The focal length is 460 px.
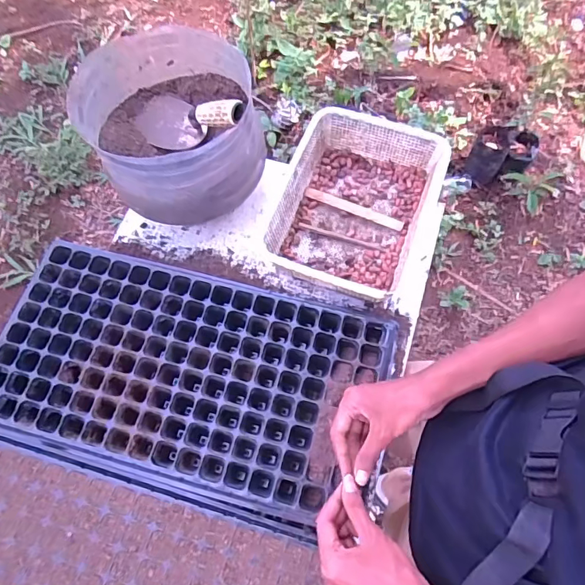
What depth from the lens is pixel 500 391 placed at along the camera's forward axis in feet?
1.399

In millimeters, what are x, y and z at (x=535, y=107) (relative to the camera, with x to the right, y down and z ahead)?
(889, -676, 1700)

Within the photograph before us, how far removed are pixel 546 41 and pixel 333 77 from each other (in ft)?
2.865

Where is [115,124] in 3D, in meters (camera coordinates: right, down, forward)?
(-0.268, -0.255, 0.703)

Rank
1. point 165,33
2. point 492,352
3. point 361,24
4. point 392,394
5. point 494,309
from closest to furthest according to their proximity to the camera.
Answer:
point 492,352
point 392,394
point 165,33
point 494,309
point 361,24

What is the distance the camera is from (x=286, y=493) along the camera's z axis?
594mm

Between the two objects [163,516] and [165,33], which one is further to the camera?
[165,33]

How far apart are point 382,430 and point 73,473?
15.39 inches

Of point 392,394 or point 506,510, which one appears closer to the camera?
point 506,510

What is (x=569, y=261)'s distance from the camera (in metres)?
1.434

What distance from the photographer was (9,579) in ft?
1.764

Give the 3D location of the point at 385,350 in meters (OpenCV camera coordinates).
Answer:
(0.126, 0.078, 0.630)

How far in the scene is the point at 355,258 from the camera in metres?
0.721

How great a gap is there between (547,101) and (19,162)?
6.258 ft

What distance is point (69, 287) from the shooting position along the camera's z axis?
686 millimetres

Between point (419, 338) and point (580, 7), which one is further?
point (580, 7)

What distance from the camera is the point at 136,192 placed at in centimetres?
64.2

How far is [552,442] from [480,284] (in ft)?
3.844

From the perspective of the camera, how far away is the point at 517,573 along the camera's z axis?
34.2 cm

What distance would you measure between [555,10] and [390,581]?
2.309 m

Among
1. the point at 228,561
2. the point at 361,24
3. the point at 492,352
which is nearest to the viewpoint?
the point at 492,352

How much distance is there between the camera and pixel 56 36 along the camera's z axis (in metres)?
1.862

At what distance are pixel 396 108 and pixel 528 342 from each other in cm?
128.7
